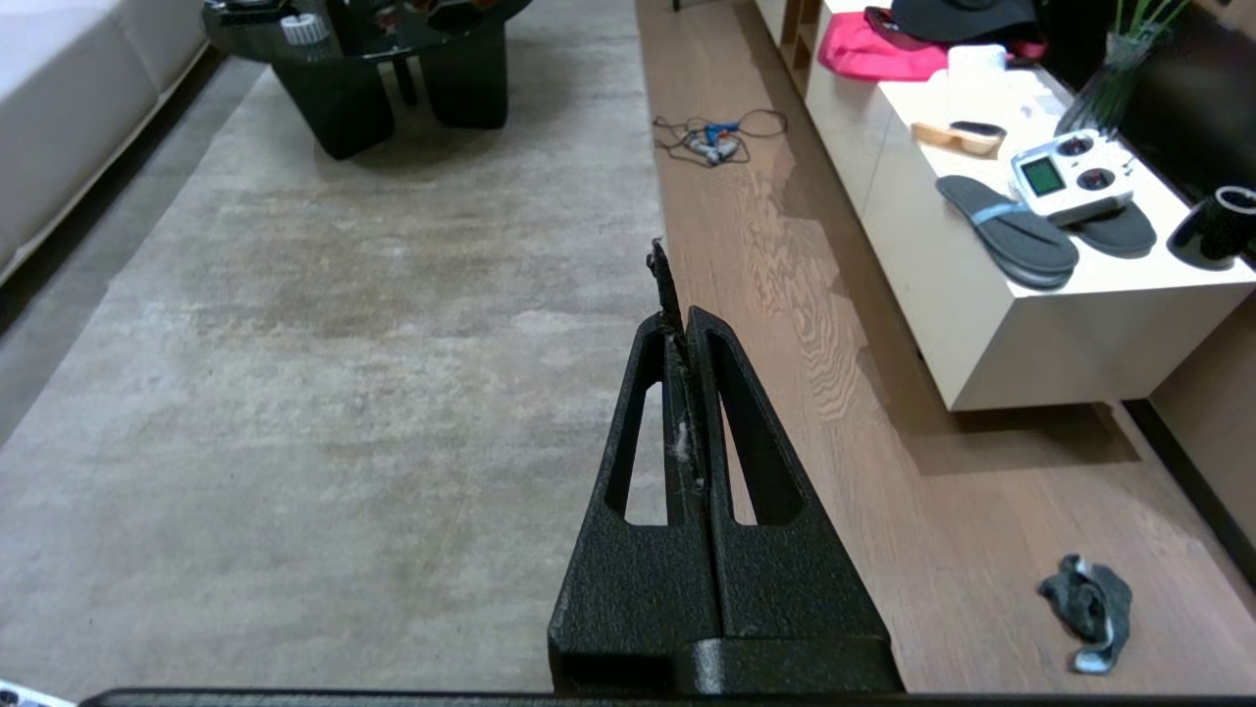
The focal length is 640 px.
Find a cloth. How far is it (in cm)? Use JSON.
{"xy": [1087, 608], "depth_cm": 97.6}
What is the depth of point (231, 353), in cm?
143.0
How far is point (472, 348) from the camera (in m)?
1.419
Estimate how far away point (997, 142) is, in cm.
113.1
